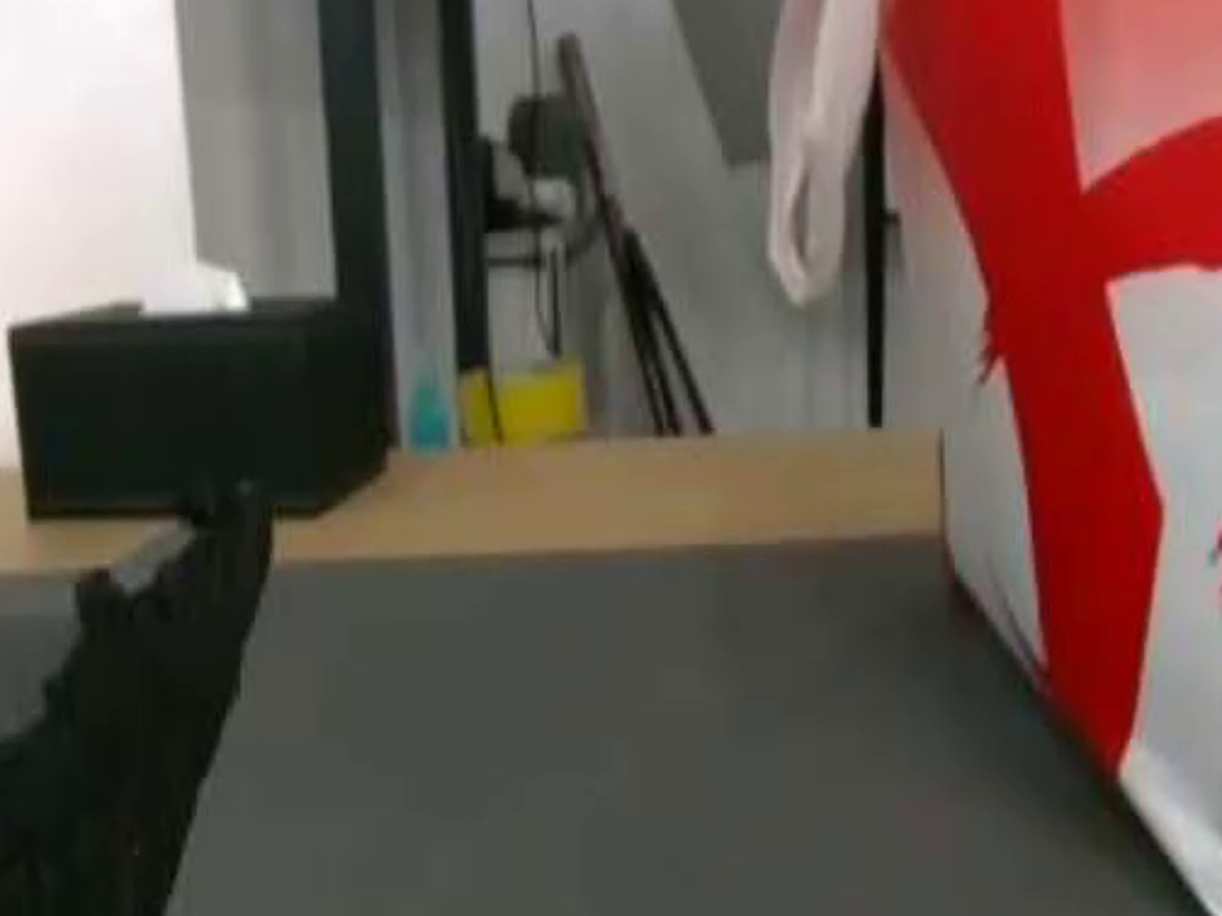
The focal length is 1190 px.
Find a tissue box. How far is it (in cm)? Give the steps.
Position in the image: (149, 411)
Opposite edges: (18, 416), (384, 403)
Size in pixels = sqrt((384 - 18)**2 + (416 - 403)**2) = 366 px
Real size ~ 22.2 cm
Depth = focal length * real size / size in pixels = 1190 * 22.2 / 366 = 72.2 cm
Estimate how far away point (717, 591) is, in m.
0.570
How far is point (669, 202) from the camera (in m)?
2.881
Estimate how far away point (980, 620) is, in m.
0.519
